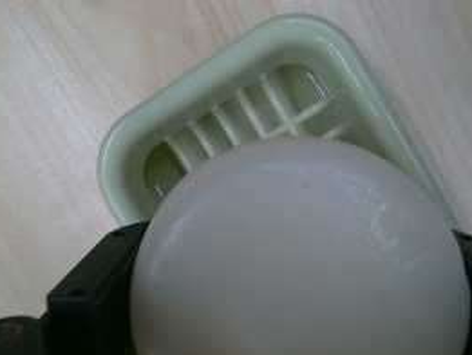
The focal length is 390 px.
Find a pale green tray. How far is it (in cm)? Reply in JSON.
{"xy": [286, 86], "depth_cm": 12.1}
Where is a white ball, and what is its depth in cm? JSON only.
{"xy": [299, 292], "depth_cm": 6.9}
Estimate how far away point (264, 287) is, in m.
0.070
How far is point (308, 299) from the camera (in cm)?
6.9
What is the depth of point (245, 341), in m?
0.071
